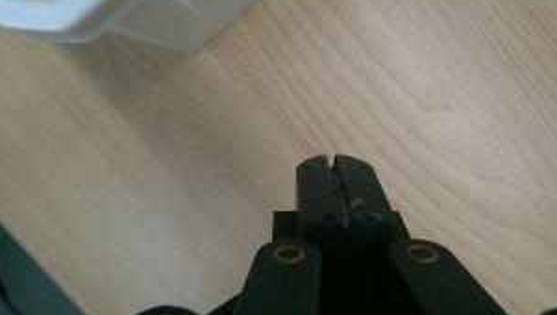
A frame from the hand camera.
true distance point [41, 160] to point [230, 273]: 5 inches.
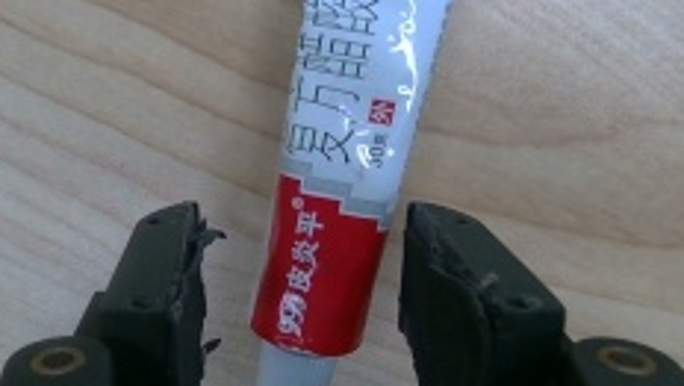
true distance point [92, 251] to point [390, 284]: 2 inches.
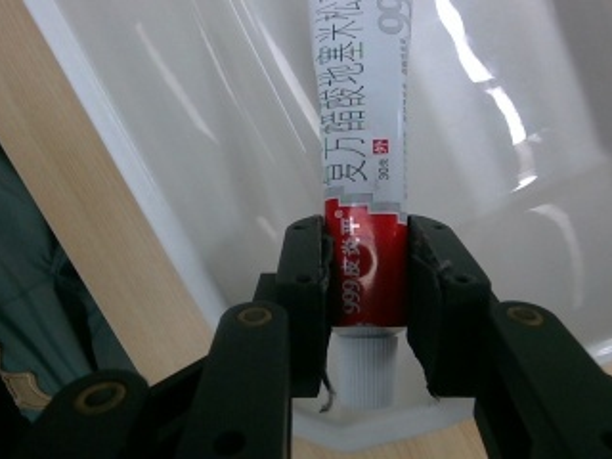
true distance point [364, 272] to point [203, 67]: 7 inches.
